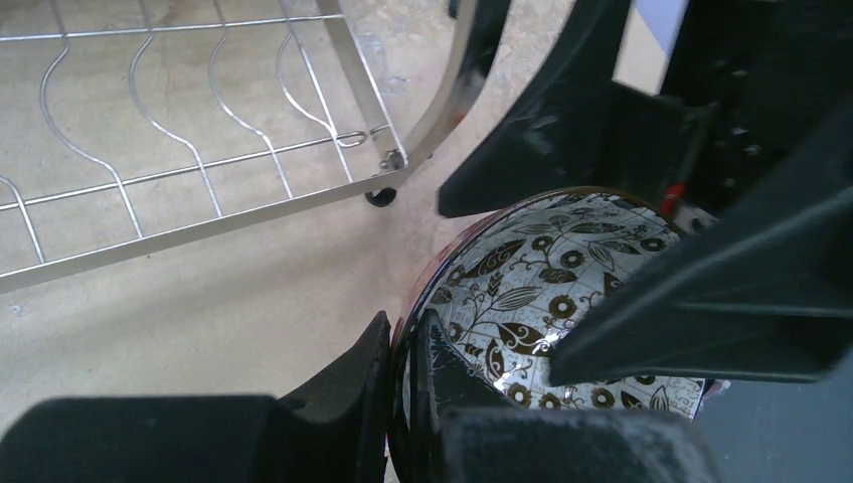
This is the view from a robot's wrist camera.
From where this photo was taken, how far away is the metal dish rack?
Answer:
12.8 inches
